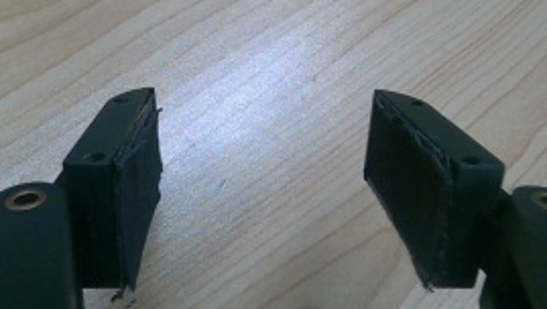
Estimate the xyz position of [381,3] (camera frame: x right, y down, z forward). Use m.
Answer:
(0.041, -0.059, 0.172)

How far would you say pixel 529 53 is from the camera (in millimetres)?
183

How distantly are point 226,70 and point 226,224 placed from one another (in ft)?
0.166

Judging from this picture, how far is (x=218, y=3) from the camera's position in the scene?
15.1 cm

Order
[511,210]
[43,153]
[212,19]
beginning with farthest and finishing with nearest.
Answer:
1. [212,19]
2. [43,153]
3. [511,210]

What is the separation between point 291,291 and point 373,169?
4.1 centimetres

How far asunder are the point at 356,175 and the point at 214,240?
0.049 meters

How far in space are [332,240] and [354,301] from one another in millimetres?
17

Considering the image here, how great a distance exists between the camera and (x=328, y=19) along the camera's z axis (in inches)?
6.36

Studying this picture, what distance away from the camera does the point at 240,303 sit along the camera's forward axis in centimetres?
11.8

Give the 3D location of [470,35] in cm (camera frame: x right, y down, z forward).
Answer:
(7.7, -4.7, 17.8)

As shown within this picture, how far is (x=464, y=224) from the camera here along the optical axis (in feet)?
0.263

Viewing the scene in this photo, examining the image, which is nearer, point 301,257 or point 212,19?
point 301,257

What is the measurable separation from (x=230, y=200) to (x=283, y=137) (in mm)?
27

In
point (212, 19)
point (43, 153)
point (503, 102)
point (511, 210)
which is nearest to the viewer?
point (511, 210)

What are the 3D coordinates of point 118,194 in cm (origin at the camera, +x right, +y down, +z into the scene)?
(-2.7, 0.7, 7.4)

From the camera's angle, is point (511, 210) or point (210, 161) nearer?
point (511, 210)

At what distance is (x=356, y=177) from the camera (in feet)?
0.461

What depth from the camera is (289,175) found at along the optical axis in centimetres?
13.5

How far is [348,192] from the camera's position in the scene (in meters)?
0.138

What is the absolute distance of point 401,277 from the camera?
0.435 ft

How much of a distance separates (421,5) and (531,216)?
5.06 inches

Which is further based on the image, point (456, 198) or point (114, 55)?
point (114, 55)
